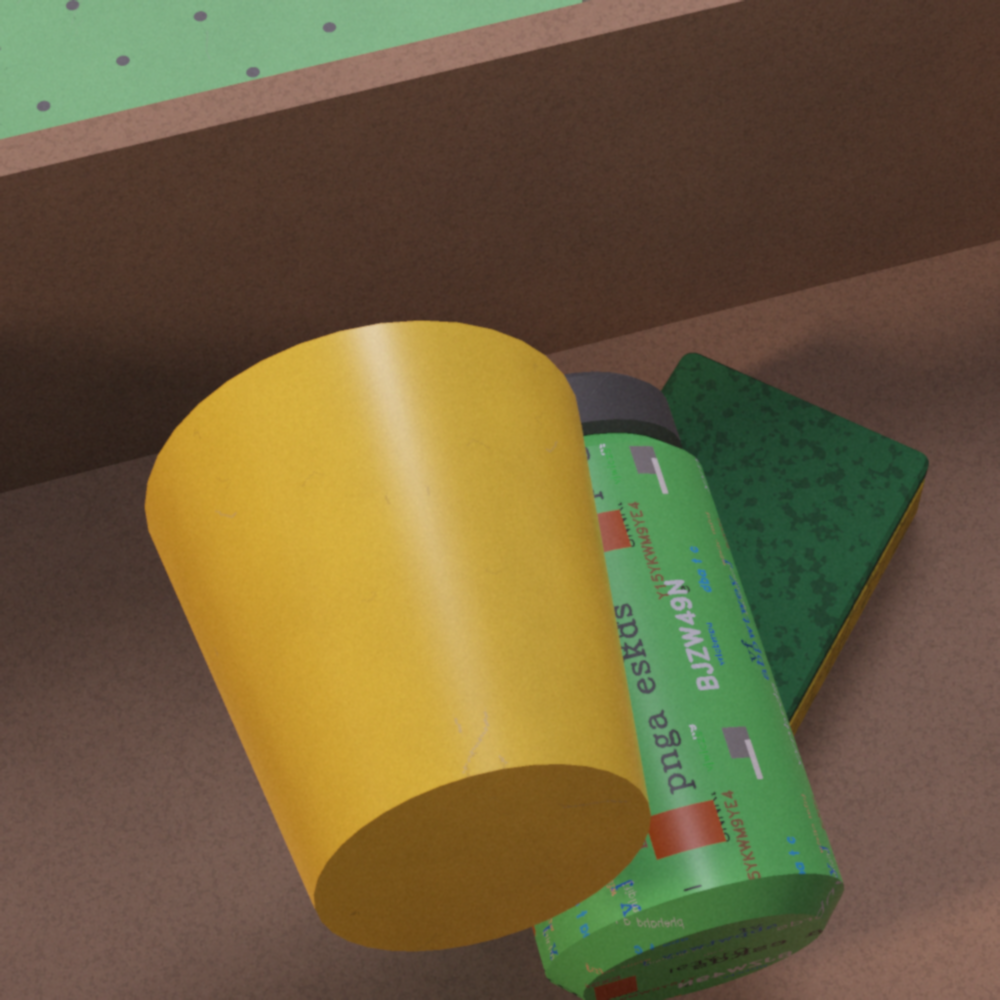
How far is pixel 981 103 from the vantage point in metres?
0.588

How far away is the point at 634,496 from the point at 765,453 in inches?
3.26

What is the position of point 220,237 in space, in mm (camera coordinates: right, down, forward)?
(-62, -58, 548)

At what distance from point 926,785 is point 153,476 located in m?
0.206

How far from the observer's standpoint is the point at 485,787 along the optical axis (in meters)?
0.406

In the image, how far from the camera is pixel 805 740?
22.44 inches

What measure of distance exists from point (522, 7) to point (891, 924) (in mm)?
284

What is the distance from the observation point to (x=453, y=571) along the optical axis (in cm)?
42.0

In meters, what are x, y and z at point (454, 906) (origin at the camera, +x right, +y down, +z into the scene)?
(-0.008, 0.072, 0.436)

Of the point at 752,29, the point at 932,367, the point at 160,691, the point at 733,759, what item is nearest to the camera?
the point at 733,759

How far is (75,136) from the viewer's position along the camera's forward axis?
0.516 meters

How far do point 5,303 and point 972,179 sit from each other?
0.788ft

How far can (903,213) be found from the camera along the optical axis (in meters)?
0.618

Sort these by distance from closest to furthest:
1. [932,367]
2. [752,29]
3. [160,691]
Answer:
[752,29]
[160,691]
[932,367]

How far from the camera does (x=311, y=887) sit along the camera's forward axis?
419mm

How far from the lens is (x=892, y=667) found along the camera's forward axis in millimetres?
579

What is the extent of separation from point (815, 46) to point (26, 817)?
0.250 metres

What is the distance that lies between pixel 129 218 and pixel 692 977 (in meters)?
0.201

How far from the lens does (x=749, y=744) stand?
488 millimetres

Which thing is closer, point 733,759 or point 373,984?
point 733,759

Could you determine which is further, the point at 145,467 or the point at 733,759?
the point at 145,467

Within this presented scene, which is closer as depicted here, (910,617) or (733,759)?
(733,759)

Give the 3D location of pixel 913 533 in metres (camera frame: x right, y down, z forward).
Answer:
(0.100, 0.008, 0.597)
